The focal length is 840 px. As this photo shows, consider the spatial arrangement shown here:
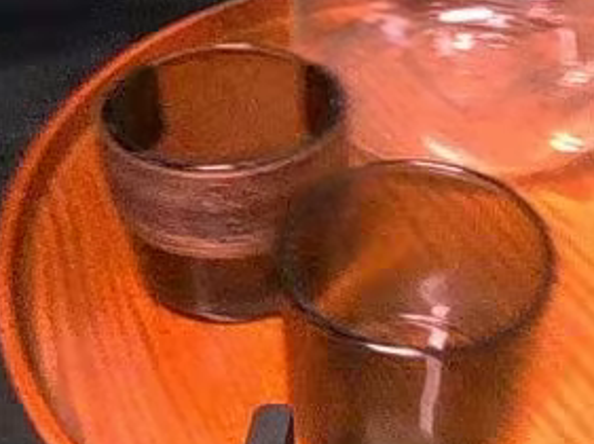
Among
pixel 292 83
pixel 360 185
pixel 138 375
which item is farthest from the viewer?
pixel 292 83

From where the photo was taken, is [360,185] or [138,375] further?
[138,375]

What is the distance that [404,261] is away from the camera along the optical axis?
239mm

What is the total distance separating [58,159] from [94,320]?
0.08 m

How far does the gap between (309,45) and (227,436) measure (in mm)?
146

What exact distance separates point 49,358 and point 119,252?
4.5 centimetres

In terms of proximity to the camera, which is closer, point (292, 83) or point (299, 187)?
point (299, 187)

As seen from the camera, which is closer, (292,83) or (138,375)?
(138,375)

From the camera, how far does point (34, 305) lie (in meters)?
0.27

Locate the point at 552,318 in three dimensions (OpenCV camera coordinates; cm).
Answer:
(7.9, 3.0, 25.2)

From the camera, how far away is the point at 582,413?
22.5 centimetres

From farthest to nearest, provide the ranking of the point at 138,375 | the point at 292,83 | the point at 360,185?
the point at 292,83 > the point at 138,375 > the point at 360,185

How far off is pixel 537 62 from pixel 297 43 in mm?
96

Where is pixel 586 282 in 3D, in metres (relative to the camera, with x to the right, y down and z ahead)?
(0.094, 0.020, 0.262)

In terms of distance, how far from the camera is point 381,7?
0.28m

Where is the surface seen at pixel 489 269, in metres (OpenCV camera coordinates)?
(0.052, 0.013, 0.223)

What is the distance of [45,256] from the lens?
0.28 metres

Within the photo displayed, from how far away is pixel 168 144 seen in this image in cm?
27.8

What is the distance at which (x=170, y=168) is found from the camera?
217mm

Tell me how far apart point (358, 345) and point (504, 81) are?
133 millimetres

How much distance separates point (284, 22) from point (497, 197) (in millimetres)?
216

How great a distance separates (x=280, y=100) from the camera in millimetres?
274

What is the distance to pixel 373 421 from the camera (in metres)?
0.19
